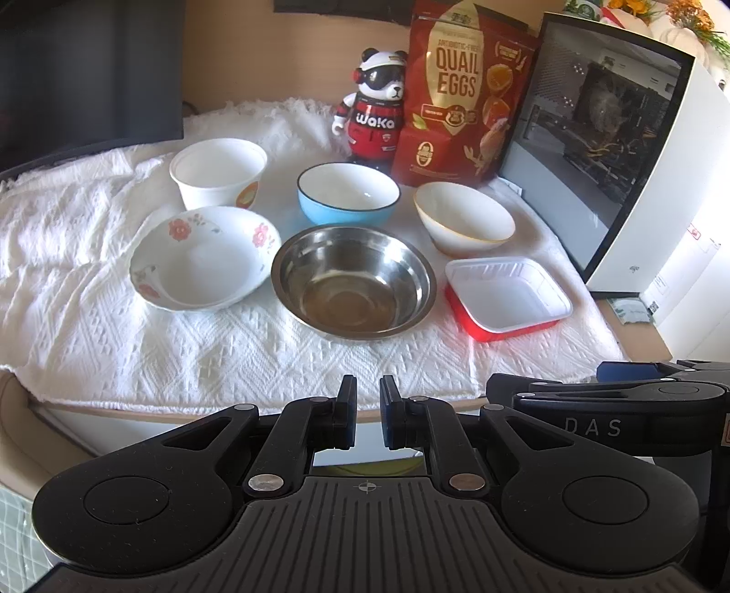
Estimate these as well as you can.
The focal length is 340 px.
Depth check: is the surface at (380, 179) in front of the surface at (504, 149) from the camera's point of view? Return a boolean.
True
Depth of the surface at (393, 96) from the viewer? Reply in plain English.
I'd estimate 48 centimeters.
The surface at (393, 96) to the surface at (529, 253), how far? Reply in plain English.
I'd say 34 centimeters.
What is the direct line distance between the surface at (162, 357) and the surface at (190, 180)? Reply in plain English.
It's about 29 centimeters.
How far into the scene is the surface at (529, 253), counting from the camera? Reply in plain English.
51 centimeters.
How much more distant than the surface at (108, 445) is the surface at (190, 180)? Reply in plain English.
It's 19 centimeters farther away.
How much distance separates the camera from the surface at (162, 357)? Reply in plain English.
The surface at (162, 357) sits about 29 centimeters away.
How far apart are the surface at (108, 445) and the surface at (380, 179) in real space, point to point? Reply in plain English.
Roughly 49 centimeters.
